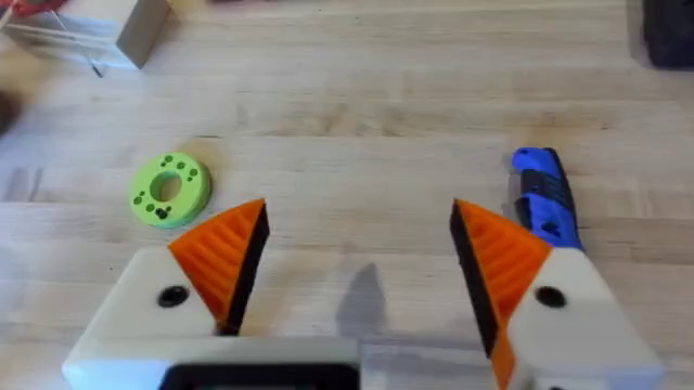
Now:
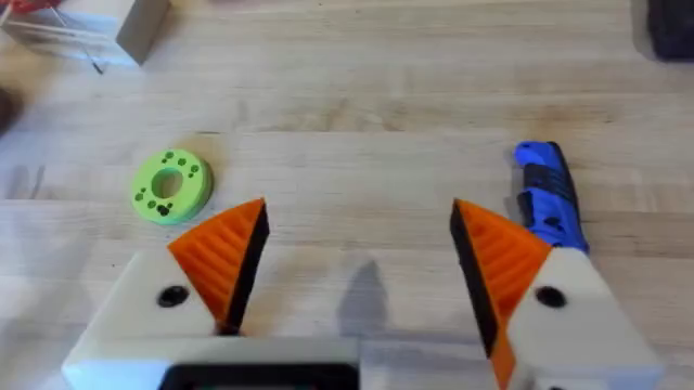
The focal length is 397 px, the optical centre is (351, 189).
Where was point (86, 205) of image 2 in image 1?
[84, 208]
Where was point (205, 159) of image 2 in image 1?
[204, 163]
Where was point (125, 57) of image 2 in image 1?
[125, 61]
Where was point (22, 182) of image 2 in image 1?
[20, 185]
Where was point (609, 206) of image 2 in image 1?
[606, 212]
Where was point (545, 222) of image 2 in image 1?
[543, 228]
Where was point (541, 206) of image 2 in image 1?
[539, 211]
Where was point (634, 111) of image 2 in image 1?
[631, 118]
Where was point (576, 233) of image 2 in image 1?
[573, 239]
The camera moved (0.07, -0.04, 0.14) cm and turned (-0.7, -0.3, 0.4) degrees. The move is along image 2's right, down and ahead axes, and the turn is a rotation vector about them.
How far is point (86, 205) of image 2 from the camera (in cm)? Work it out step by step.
In image 1: (84, 208)
Lens distortion: small
With the camera's turn undone = (84, 208) rotated by (0.7, 0.3, -0.4) degrees = (87, 205)
Shift in x = 87 − 86 = 1 px, too small to triangulate
Estimated depth ≈ 47.4 cm
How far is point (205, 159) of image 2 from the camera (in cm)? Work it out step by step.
In image 1: (204, 163)
Lens distortion: small
With the camera's turn undone = (204, 163) rotated by (0.7, 0.3, -0.4) degrees = (206, 159)
Shift in x = 206 − 205 = 1 px, too small to triangulate
Estimated depth ≈ 47.5 cm
